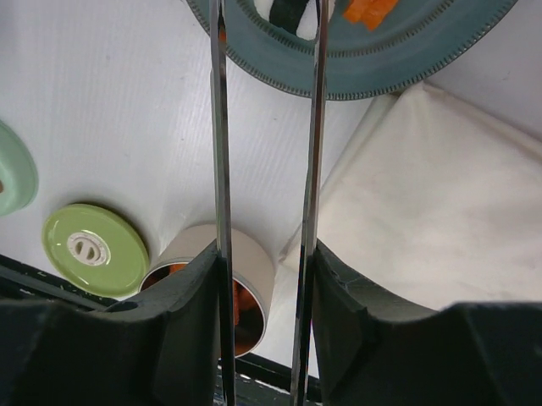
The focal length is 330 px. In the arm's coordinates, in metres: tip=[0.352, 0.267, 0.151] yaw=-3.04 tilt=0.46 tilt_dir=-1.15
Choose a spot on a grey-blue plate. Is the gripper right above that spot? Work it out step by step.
Grey-blue plate: pixel (424, 34)
Where the gripper would land: (293, 152)
Gap right in the image ≈ 0.081 m
Gap up in the image ≈ 0.086 m
Image right, in the arm's axes = (cos(yaw), sin(yaw)) = (cos(-3.04), sin(-3.04)) = (-0.995, -0.101)
Image up, in the arm's axes = (-sin(yaw), cos(yaw)) = (0.101, -0.995)
Move = gap right · image right + gap up · image up = 0.081 · (-0.995, -0.101) + 0.086 · (0.101, -0.995) = (-0.072, -0.094) m
New position = tip + move = (0.352, 0.267) + (-0.072, -0.094) = (0.280, 0.173) m
Length of the move = √((-0.072)² + (-0.094)²) = 0.118 m
Lined up (within 0.02 m)? 0.118 ≥ 0.02, so no
